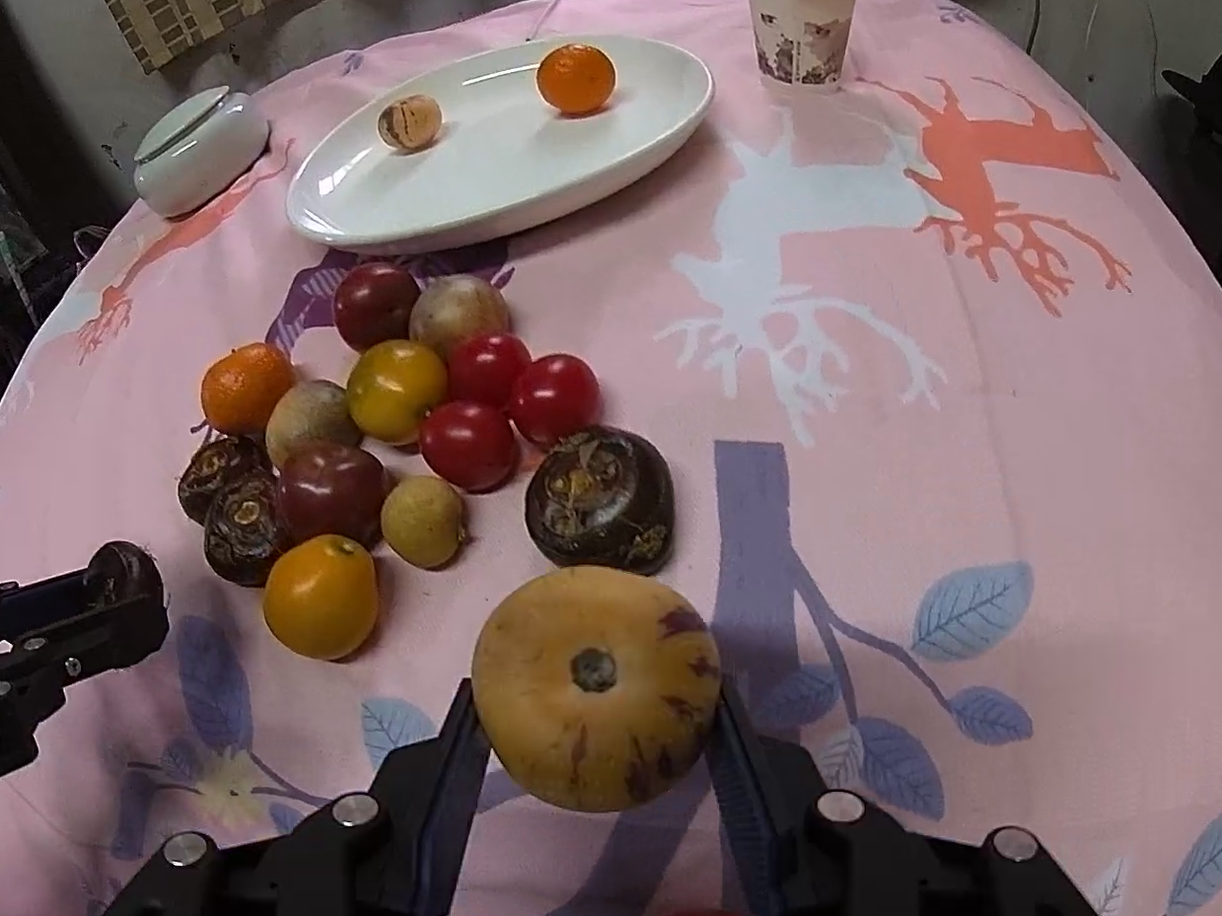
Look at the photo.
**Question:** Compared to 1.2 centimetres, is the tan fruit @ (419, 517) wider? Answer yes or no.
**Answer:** Yes

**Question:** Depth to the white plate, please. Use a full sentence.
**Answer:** The scene depth at the white plate is 29.5 centimetres.

